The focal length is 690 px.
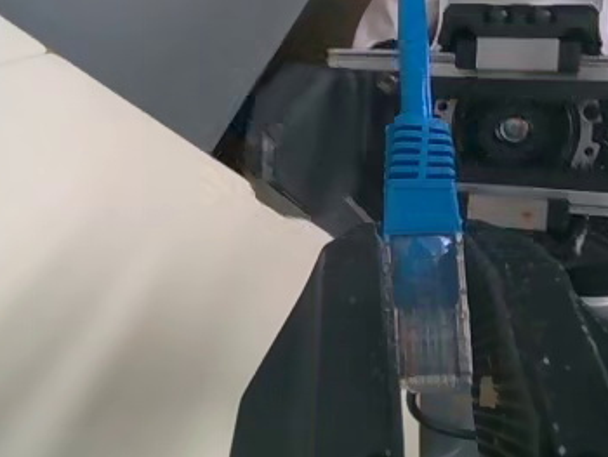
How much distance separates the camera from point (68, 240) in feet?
1.354

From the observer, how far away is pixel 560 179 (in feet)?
0.520

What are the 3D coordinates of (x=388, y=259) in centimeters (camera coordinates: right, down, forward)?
(1.2, 0.4, 9.3)

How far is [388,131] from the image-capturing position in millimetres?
110

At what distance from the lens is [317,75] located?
15.3 cm

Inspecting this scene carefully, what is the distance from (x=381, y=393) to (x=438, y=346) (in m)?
0.026

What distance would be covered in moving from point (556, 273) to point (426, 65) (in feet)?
0.177

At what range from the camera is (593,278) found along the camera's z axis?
0.284 metres

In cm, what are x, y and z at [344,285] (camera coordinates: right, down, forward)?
(0.5, 0.7, 7.9)

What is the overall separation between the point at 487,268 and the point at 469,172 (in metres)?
0.089

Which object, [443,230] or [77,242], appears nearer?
[443,230]

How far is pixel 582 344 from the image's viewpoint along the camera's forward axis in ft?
0.219

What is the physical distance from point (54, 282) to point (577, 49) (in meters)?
0.311

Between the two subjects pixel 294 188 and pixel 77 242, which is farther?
pixel 77 242

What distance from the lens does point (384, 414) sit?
0.208 ft

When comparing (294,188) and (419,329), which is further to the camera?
(294,188)

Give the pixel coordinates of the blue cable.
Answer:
[422, 197]

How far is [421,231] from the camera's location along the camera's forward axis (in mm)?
95
